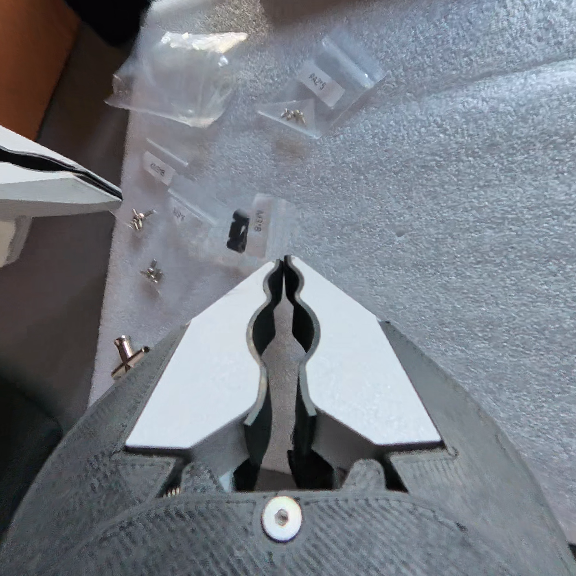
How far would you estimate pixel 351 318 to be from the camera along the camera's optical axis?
0.320 ft

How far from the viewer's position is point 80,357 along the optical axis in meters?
0.21

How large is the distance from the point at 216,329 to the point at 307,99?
0.14 metres

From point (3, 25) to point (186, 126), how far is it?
0.16 m

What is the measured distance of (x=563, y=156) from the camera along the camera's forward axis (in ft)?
0.41

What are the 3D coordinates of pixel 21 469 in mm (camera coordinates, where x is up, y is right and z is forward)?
(-106, -155, 190)

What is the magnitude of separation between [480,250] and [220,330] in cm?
10.6

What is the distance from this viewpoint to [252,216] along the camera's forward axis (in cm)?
17.4

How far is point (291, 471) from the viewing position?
14.6cm

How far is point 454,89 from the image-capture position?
0.14 m

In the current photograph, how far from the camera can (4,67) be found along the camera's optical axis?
0.772 feet

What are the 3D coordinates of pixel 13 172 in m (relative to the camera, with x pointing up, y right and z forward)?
(0.053, -0.126, 0.150)

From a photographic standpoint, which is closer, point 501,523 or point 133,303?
point 501,523

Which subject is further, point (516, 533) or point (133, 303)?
point (133, 303)

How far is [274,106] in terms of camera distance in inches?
7.00

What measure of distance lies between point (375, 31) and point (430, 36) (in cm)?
2.7

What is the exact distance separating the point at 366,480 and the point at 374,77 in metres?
0.17

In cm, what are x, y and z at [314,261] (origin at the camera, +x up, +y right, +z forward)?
(1.3, 1.3, 15.7)

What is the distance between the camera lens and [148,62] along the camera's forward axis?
0.694ft

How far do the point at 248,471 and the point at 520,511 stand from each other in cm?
12.7
